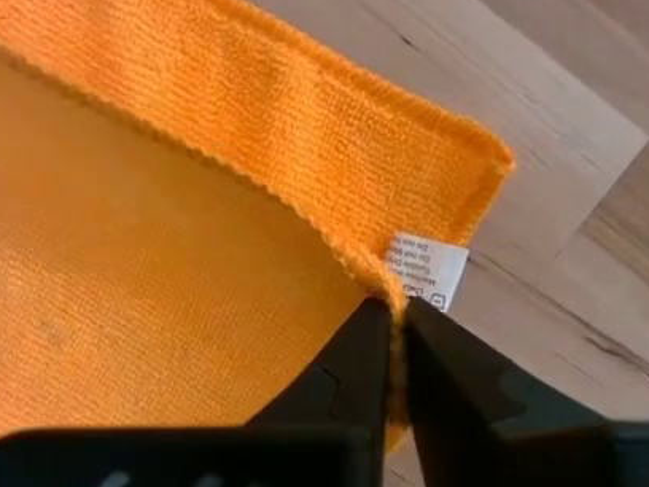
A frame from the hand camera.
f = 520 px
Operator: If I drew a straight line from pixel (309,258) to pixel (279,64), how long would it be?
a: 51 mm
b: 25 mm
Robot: a
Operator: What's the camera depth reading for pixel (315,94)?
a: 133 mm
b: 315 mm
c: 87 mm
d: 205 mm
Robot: a
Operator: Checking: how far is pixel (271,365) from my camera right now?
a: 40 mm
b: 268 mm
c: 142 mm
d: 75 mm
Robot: c
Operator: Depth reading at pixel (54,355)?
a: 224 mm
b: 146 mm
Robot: b
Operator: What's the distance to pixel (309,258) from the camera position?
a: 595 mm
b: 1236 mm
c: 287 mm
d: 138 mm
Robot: d
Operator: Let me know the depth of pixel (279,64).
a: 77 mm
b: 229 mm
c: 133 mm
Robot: c
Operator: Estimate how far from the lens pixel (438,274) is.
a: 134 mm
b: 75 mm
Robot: a
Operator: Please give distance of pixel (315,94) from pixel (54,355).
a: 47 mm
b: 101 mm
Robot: b
